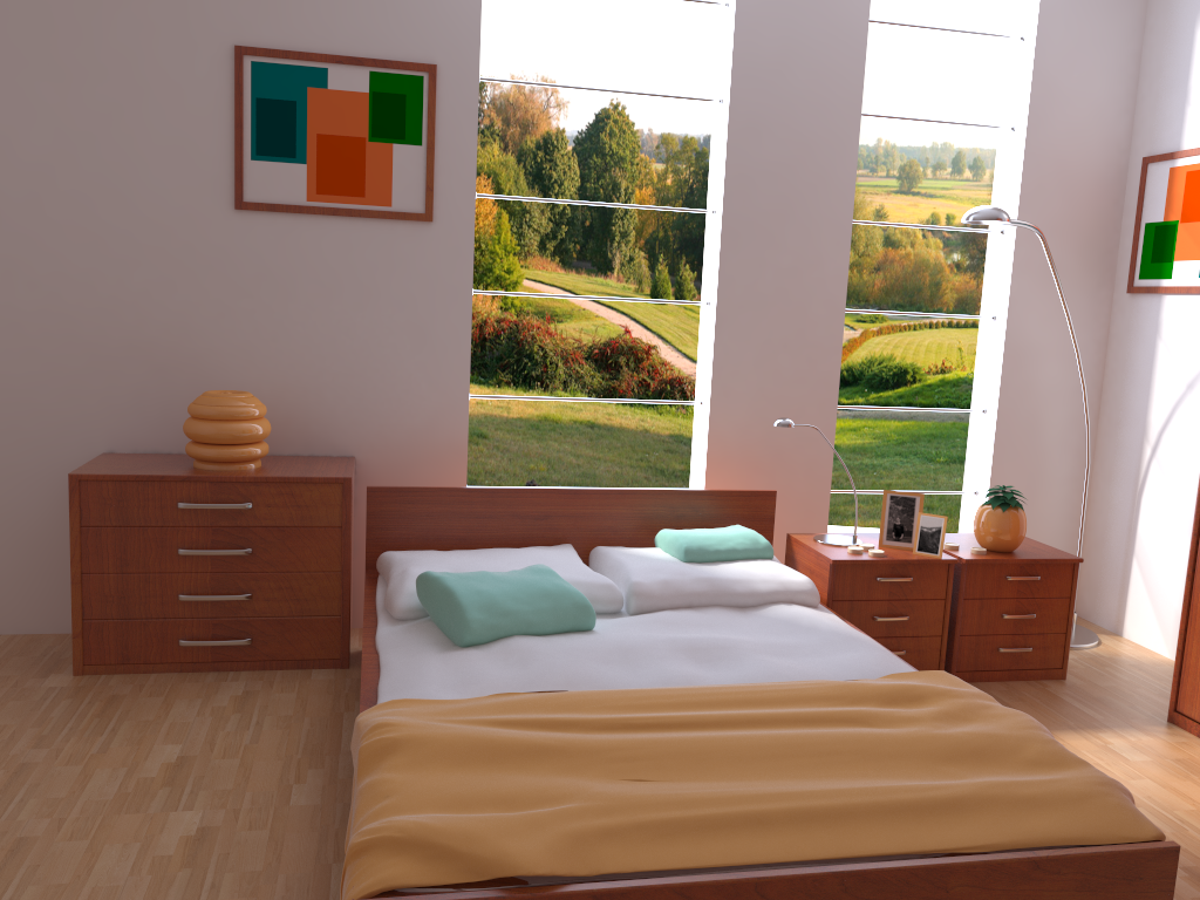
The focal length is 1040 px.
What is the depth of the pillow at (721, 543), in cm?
343.2
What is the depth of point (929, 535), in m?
3.381
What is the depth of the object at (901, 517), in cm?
348.2
